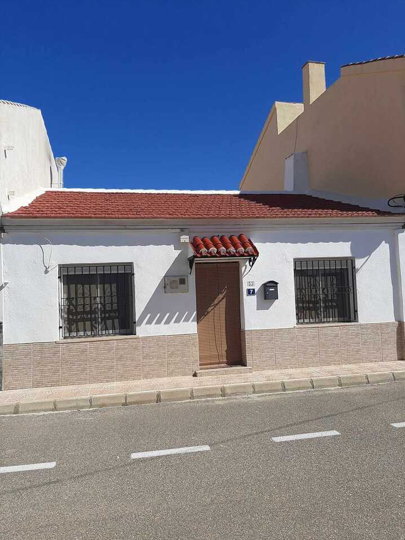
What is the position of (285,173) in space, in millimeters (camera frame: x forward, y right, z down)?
(15400, 2847, -3302)

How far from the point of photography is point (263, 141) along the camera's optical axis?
1838 cm

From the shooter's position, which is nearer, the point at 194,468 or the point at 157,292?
the point at 194,468

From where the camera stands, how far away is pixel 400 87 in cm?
1044

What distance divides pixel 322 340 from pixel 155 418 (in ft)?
14.8

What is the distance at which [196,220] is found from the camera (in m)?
8.99

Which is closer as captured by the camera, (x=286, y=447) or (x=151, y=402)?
(x=286, y=447)

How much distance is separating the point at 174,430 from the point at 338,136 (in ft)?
34.0

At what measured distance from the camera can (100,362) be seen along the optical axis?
8.39 meters

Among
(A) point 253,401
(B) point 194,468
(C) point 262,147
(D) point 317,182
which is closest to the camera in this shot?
(B) point 194,468

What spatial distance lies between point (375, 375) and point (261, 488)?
5.17 m

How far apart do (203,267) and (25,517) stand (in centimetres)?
617

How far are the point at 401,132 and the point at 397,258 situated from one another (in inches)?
119

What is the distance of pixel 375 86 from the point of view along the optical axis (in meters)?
11.4

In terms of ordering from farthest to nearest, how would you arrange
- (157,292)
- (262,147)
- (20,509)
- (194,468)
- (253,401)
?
1. (262,147)
2. (157,292)
3. (253,401)
4. (194,468)
5. (20,509)

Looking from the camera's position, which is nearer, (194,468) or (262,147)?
(194,468)

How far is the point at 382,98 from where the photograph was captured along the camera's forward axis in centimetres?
1112

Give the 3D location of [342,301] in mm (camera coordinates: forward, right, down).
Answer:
(9866, 3063, 688)

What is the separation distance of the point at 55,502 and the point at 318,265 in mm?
7332

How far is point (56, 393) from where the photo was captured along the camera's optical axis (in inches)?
297

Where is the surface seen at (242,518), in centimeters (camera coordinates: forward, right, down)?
(340, 30, 188)

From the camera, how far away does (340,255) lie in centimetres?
963

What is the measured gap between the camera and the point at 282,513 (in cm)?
346
